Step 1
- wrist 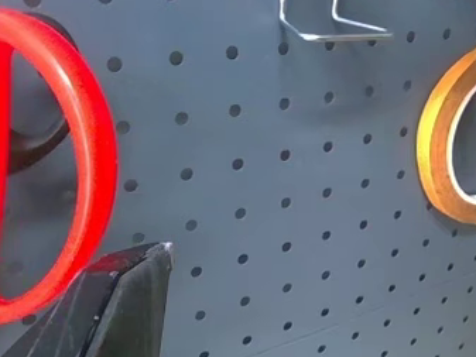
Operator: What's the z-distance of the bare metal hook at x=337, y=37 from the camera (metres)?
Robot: 0.25
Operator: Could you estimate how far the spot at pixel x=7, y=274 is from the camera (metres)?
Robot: 0.22
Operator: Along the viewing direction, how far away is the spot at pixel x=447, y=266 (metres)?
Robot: 0.35
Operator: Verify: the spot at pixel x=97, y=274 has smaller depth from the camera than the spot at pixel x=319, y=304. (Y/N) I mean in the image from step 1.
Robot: Y
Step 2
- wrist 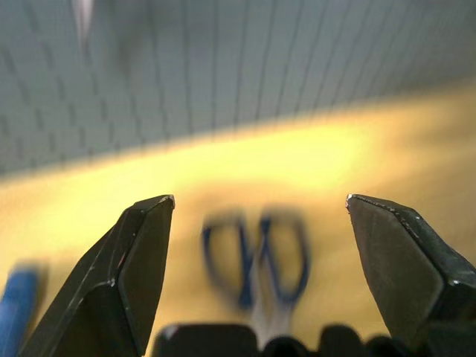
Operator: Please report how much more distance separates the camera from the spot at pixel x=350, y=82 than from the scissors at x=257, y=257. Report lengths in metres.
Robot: 0.14
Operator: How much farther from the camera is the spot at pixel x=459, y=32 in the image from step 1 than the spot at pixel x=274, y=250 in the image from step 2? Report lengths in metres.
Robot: 0.06
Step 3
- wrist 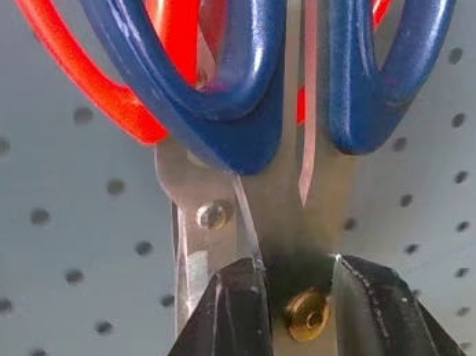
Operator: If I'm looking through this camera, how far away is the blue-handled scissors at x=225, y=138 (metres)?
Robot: 0.08
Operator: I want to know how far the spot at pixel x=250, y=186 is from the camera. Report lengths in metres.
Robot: 0.09
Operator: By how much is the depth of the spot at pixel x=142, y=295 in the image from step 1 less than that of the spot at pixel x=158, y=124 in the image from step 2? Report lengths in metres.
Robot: 0.21
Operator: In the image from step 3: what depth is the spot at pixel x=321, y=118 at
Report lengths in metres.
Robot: 0.09
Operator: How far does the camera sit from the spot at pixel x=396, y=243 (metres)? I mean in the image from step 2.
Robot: 0.08
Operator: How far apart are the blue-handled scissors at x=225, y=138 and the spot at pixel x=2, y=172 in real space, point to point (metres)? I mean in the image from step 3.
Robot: 0.11
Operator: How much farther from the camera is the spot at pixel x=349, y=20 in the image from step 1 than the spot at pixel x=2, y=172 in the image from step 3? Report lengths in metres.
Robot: 0.09
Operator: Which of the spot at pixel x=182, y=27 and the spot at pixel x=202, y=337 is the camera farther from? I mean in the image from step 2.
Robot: spot at pixel x=182, y=27
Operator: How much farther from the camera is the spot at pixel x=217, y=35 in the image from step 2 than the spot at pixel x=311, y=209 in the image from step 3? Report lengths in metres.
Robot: 0.16
